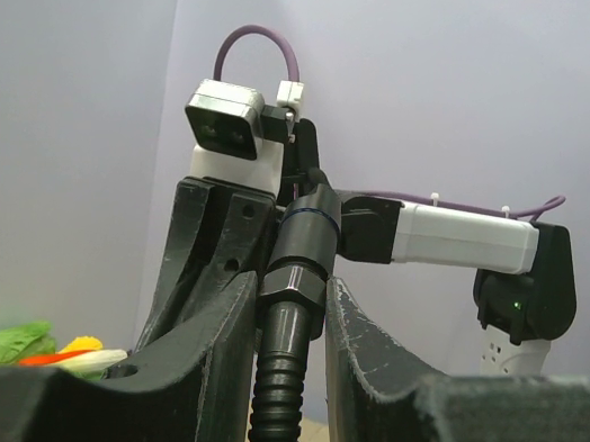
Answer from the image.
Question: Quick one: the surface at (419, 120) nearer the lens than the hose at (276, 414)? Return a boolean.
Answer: false

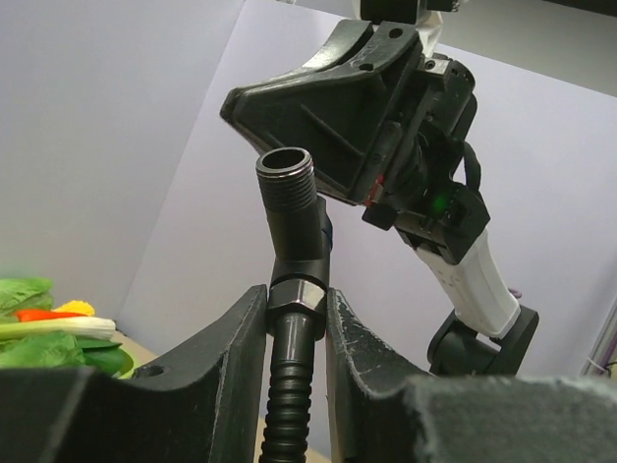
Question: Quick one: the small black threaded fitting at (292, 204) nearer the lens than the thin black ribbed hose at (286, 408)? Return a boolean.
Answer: false

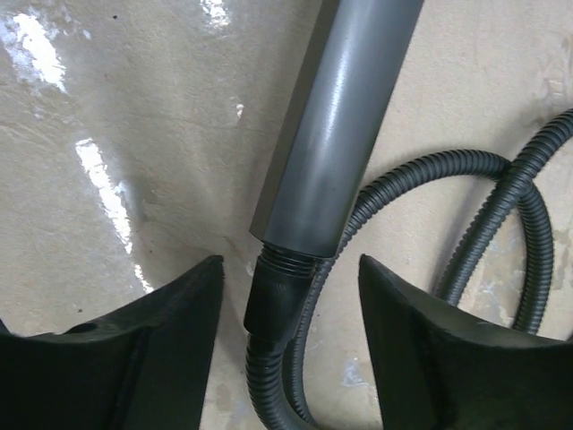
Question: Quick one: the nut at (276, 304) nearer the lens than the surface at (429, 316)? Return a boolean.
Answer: false

